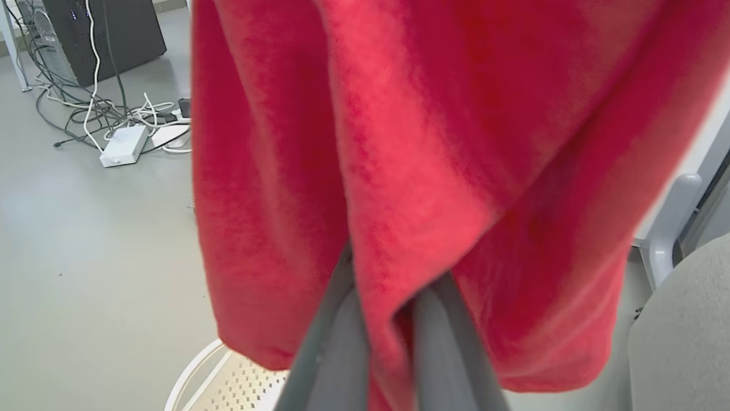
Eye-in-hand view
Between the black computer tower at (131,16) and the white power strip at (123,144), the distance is 39.2 inches.
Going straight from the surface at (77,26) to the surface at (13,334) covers 54.3 inches.
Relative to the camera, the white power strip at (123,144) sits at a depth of 47.7 inches.
